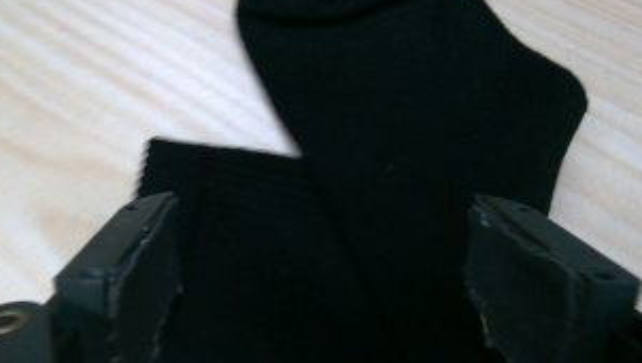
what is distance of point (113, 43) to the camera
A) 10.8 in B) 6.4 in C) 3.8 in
B

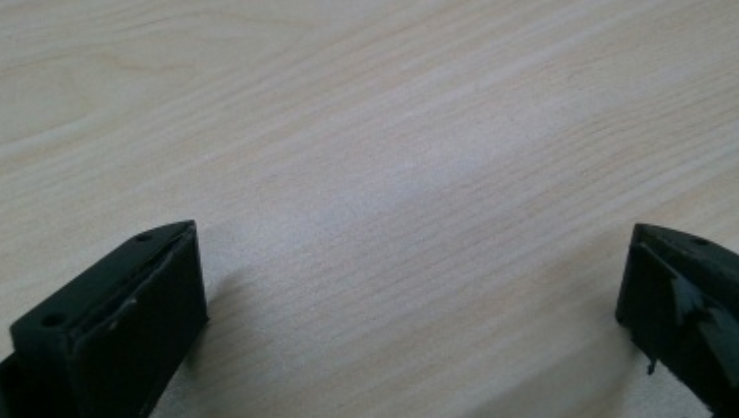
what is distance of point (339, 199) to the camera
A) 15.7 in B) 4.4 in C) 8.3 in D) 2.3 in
B

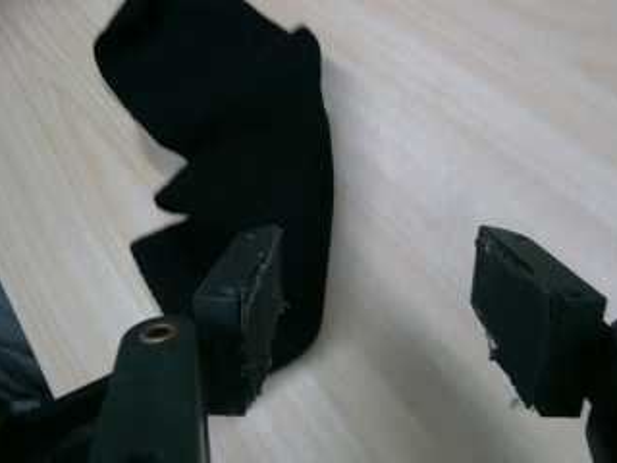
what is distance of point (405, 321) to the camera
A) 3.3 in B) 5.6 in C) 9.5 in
B

